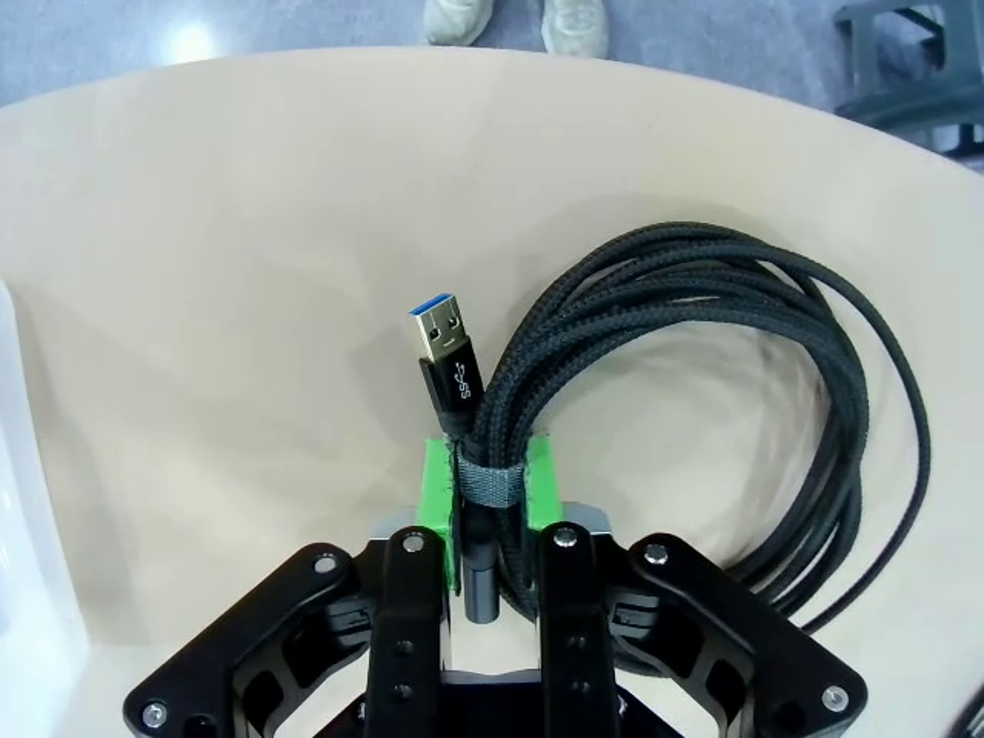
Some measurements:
width of the USB plug @ (449,365): 0.014 m
real length of the USB plug @ (449,365): 0.035 m
range to the USB plug @ (449,365): 0.139 m
